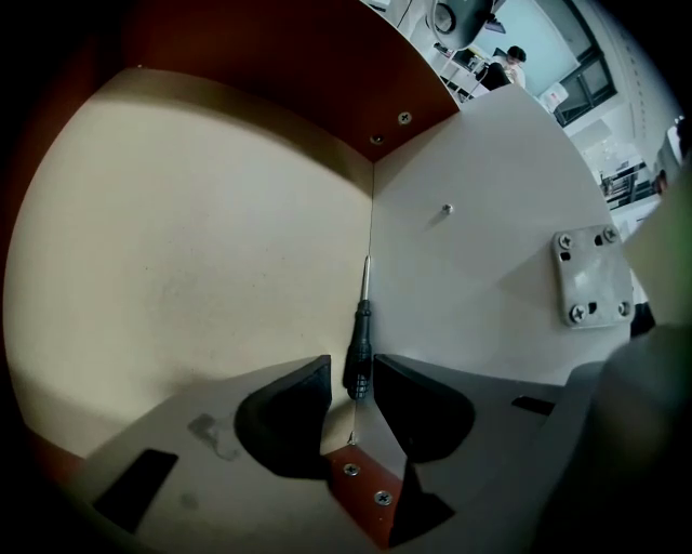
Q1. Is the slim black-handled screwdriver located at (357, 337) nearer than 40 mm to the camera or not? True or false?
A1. False.

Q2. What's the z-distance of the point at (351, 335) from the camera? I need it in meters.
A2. 0.102 m.

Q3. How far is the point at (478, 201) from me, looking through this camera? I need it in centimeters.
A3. 6.9 cm.

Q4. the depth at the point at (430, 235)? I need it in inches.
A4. 3.8 in.

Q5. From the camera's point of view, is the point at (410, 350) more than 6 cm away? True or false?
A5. True.

